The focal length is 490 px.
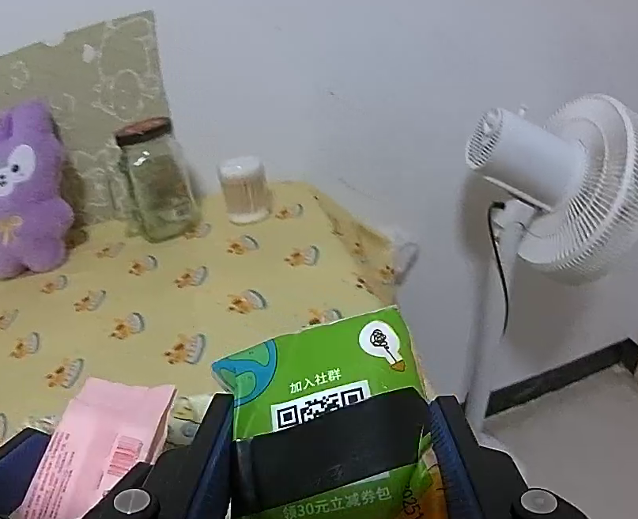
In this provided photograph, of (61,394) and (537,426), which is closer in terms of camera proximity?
(61,394)

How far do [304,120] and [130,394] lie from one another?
0.59 m

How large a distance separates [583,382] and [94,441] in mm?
1364

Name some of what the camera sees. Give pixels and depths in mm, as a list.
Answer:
- white floor fan (568, 192): 601 mm
- green soft pack (339, 501): 90 mm

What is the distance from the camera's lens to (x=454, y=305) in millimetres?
910

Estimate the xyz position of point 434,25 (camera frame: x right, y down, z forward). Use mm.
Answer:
(168, -349, 651)

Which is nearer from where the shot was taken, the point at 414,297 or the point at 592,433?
the point at 414,297

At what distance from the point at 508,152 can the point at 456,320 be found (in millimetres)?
440

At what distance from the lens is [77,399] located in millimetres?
141

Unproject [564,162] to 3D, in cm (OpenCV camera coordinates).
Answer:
(32.9, -13.4, 58.9)

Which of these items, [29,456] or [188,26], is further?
[188,26]

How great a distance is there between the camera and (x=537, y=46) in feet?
2.29

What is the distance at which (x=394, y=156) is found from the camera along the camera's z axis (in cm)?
73.7

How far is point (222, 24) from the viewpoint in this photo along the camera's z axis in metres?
0.59

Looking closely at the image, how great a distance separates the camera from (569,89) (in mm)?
748

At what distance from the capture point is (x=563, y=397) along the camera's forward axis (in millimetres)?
1162

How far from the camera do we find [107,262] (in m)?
0.56

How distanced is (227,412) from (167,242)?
499 mm
